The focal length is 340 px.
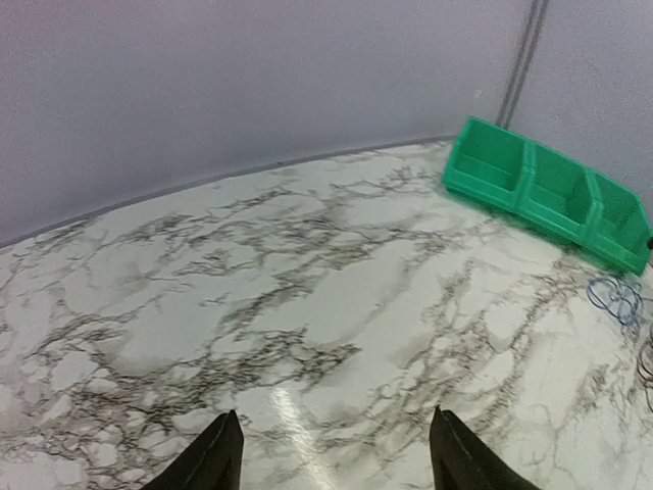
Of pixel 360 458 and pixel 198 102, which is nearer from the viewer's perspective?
pixel 360 458

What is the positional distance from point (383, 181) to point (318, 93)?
0.170 meters

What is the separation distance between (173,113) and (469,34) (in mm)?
535

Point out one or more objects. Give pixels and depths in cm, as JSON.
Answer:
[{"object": "blue coil", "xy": [616, 297], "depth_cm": 38.3}]

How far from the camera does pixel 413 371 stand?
303 millimetres

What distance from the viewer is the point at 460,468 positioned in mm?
67

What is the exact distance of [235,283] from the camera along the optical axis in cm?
36.0

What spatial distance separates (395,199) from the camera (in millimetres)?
486

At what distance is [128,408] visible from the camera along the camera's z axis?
9.76 inches

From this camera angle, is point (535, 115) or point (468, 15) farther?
point (535, 115)

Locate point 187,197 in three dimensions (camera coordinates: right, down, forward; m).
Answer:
(-0.206, -0.077, 0.454)

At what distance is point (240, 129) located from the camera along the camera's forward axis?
0.479m

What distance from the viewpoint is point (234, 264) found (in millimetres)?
376

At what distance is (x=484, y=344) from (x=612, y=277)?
29.4 centimetres

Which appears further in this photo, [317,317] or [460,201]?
[460,201]

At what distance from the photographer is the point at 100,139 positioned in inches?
14.88

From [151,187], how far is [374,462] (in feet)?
1.534

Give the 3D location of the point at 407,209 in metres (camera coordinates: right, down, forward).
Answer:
(0.104, -0.059, 0.471)
